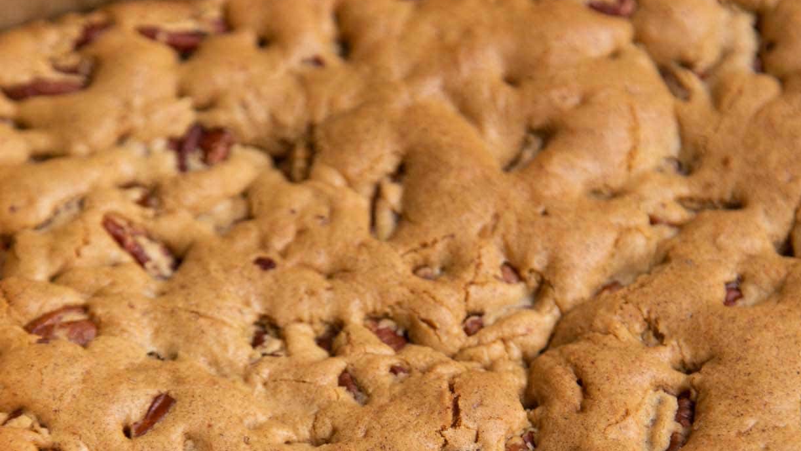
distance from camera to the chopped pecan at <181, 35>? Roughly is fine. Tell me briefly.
Roughly 65 cm.

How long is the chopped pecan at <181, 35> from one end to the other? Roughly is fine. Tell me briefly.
Roughly 2 cm.

